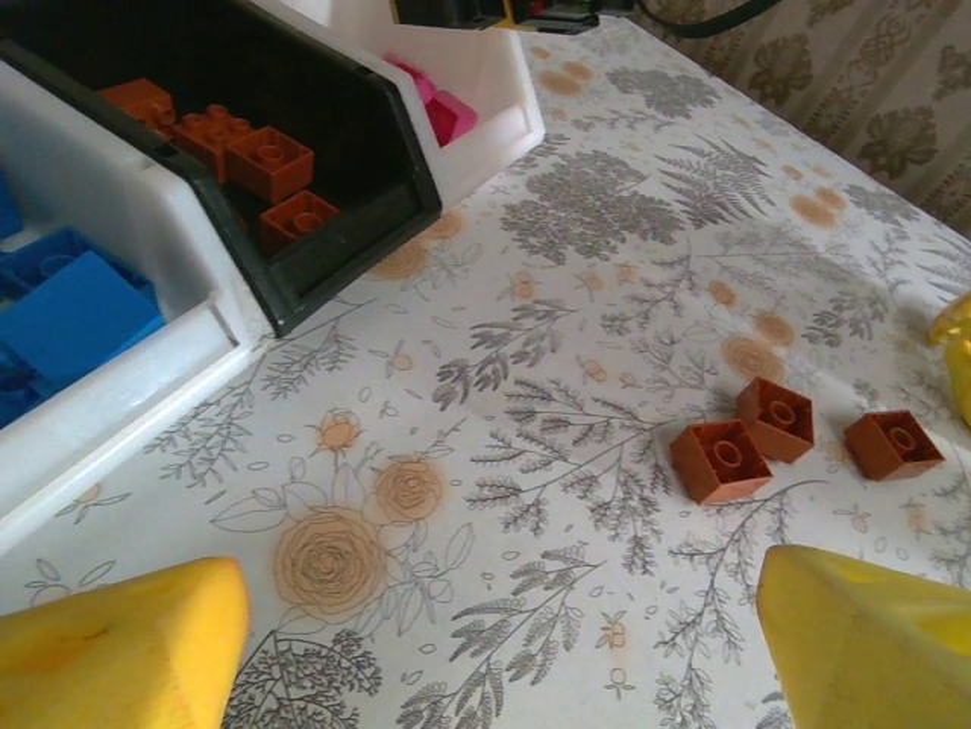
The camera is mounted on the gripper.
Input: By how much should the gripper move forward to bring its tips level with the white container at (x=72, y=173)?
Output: 16.0 cm
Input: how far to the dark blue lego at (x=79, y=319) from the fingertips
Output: 17.3 cm
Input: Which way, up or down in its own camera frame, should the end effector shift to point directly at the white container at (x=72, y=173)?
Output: Up
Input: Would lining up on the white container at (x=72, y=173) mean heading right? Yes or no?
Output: No
